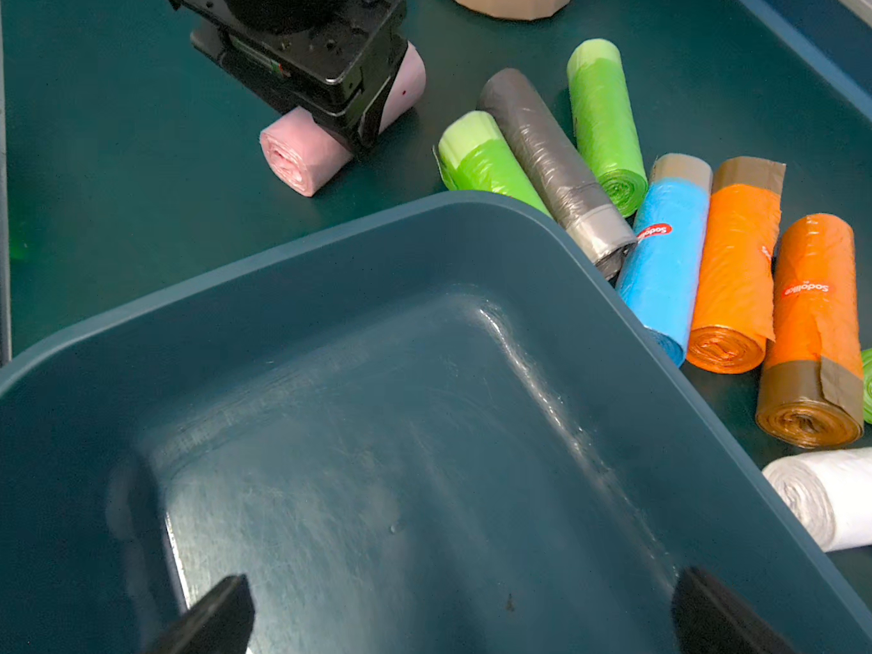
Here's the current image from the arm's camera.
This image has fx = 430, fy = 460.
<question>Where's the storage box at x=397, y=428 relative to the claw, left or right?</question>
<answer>Left</answer>
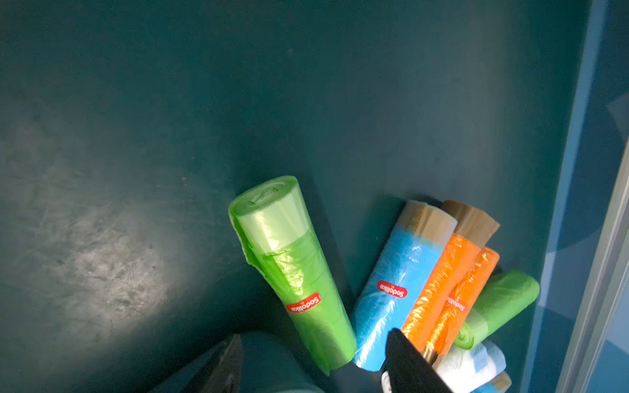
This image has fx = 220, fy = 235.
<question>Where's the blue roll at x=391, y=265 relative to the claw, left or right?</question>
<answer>Right</answer>
